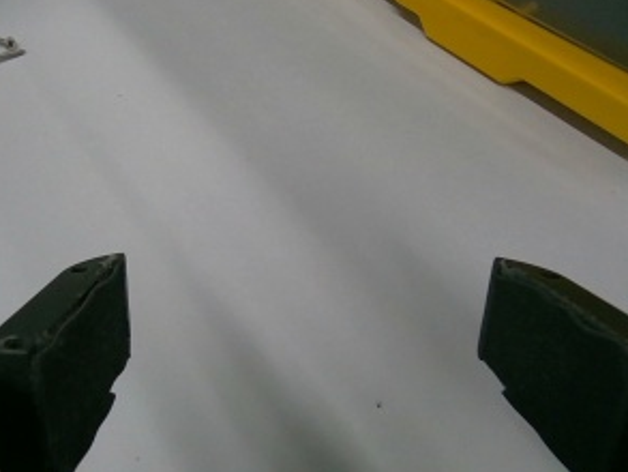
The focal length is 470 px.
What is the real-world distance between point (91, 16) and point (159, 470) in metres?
0.253

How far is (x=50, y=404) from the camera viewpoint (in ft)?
0.203

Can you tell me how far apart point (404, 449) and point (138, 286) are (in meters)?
0.108

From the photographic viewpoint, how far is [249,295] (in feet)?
0.558

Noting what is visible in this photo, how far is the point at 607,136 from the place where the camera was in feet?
0.710

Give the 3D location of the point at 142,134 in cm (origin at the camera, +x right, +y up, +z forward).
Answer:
(-8.1, 4.8, 21.2)

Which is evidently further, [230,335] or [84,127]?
[84,127]

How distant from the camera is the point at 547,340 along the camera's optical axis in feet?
0.271

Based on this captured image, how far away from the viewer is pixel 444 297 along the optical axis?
17.3 cm

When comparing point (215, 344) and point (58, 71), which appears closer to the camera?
point (215, 344)

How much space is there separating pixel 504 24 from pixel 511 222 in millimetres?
94

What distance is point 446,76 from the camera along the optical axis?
9.32 inches

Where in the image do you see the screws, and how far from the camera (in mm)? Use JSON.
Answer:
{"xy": [3, 56], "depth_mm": 241}

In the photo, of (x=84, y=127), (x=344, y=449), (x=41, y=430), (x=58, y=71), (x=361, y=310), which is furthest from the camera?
(x=58, y=71)

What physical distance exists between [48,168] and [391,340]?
0.165 meters

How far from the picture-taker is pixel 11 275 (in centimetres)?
17.0

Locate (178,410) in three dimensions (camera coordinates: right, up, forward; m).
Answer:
(-0.044, -0.057, 0.147)

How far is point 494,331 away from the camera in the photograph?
0.094 m
